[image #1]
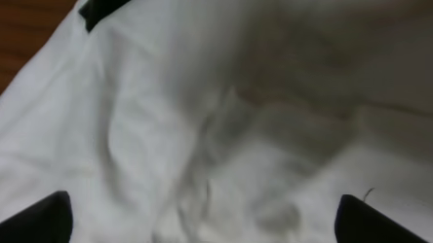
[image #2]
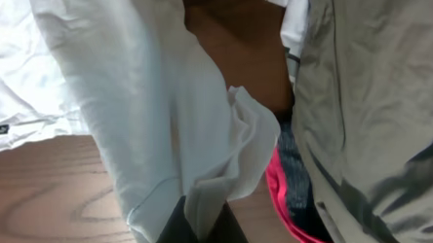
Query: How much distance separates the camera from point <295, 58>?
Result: 37.7 cm
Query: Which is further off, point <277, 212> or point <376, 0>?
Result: point <277, 212>
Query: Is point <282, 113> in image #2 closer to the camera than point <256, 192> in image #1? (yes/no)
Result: no
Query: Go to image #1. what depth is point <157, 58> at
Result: 16.1 cm
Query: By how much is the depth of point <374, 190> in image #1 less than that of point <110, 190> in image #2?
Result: 25.8 cm
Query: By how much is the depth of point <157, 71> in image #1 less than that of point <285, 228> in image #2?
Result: 27.7 cm
